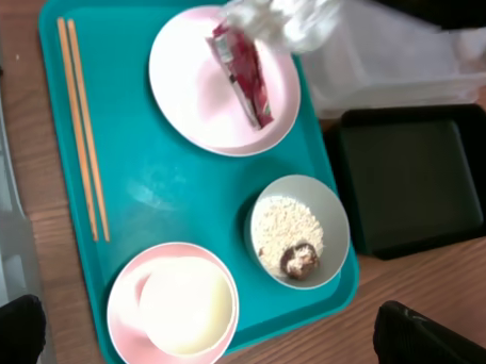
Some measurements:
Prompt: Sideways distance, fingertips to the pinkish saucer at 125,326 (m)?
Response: Should be 0.076 metres left.

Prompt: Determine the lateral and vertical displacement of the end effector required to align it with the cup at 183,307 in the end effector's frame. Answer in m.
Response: It's 0.026 metres left and 0.176 metres down.

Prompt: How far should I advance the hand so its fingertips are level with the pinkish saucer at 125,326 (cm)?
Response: Close to 15.4 centimetres.

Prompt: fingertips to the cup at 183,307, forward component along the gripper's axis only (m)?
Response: Close to 0.182 metres.

